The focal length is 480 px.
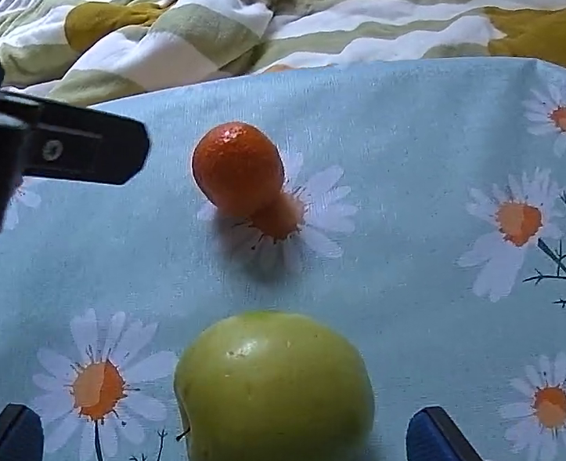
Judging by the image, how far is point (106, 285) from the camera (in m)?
0.185

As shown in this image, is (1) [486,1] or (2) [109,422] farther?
(1) [486,1]

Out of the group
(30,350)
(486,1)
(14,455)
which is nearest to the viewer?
(14,455)

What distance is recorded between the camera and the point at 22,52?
1.954ft

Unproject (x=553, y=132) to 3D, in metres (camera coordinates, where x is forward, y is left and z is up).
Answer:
(0.202, -0.131, 0.050)

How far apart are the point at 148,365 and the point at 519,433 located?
0.132 meters

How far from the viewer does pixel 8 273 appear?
0.195m

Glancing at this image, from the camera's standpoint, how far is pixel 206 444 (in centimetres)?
10.7

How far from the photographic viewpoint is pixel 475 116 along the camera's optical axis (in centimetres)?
21.1

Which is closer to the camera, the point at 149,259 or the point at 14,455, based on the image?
the point at 14,455

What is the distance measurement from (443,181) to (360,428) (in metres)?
0.116

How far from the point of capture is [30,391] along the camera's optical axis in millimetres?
162

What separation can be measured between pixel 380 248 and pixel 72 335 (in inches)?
4.91

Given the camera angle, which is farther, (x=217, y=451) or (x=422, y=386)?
(x=422, y=386)

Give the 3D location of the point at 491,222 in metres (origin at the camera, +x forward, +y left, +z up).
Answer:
(0.180, -0.083, 0.005)

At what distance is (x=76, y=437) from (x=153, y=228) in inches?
3.58

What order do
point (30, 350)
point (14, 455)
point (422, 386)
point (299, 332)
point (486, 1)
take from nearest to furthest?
point (14, 455)
point (299, 332)
point (422, 386)
point (30, 350)
point (486, 1)

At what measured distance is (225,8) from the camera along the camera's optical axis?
1.768ft

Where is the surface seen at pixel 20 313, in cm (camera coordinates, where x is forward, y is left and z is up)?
(18.2, 11.2, -3.4)

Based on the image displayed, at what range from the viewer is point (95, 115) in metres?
0.108

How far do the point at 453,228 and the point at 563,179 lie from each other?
63mm

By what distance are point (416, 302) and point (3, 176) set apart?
14.0 centimetres

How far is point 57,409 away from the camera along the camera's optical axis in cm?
15.7
